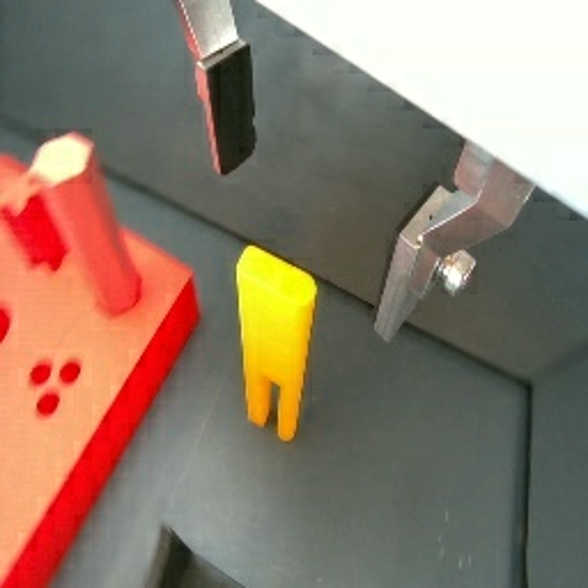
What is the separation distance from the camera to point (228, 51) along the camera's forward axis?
140 mm

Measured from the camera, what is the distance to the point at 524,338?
0.31 meters

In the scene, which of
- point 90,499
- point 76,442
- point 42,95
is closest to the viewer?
point 76,442

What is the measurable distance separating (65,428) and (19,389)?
0.04 meters

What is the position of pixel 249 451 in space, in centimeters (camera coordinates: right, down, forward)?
(-3.0, 9.4, 28.4)

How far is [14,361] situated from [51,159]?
0.405 feet

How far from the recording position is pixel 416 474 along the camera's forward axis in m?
0.28

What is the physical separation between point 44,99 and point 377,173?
1.278ft

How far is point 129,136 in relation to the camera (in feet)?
1.29

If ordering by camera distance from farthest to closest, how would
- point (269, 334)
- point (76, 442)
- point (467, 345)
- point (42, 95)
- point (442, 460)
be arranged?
1. point (42, 95)
2. point (467, 345)
3. point (442, 460)
4. point (76, 442)
5. point (269, 334)

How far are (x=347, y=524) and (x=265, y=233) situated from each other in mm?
212

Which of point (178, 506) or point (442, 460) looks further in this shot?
point (442, 460)

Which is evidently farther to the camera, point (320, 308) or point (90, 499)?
point (320, 308)

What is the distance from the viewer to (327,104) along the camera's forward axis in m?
0.33

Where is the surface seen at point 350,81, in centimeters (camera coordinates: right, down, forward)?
(5.7, -14.3, 32.1)

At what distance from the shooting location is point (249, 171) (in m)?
0.36

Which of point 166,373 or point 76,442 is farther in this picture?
point 166,373

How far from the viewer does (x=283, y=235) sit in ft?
1.18

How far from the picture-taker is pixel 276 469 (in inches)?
10.98

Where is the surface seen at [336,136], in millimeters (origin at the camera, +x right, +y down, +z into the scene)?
(46, -109, 331)

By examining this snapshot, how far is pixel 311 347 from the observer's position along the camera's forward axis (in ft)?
1.07

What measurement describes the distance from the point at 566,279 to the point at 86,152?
1.183 feet

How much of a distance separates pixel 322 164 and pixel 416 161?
0.08 meters
